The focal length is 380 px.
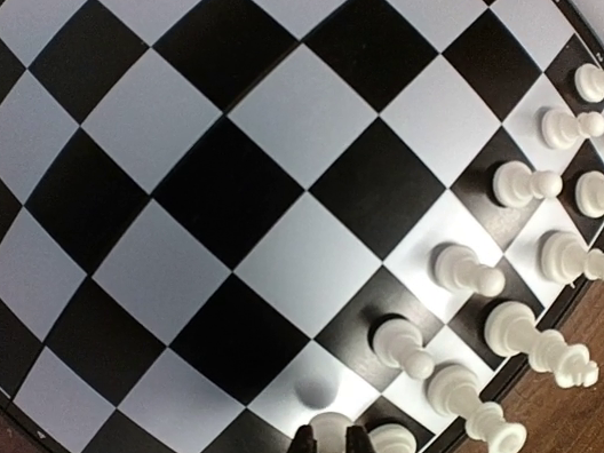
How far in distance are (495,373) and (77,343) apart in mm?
146

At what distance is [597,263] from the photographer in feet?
0.319

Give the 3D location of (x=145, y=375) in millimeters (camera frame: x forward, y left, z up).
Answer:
(109, 50, -46)

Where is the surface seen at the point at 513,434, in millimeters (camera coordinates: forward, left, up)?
(83, -57, -56)

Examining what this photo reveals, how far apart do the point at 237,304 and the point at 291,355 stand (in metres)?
0.023

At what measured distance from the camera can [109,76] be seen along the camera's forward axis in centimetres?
10.1

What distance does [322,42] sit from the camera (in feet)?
0.352

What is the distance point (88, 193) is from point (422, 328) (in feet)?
0.368

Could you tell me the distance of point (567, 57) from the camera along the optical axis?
117mm

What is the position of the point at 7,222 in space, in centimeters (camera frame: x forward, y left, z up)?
(10.1, 9.6, 0.2)

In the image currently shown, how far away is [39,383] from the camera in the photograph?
0.346 ft

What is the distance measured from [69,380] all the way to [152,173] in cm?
7.5

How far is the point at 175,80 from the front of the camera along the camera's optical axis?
4.09 inches

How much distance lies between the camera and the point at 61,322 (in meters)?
0.105

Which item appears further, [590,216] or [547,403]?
[547,403]

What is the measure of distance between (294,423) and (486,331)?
0.072m

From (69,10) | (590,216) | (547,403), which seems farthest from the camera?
(547,403)

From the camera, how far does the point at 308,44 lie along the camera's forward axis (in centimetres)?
10.7

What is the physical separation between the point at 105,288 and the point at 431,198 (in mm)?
104

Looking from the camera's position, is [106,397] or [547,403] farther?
[547,403]

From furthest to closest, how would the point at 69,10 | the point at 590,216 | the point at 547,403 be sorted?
1. the point at 547,403
2. the point at 590,216
3. the point at 69,10

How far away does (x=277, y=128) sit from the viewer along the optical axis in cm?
10.8

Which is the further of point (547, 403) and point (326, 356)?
point (547, 403)
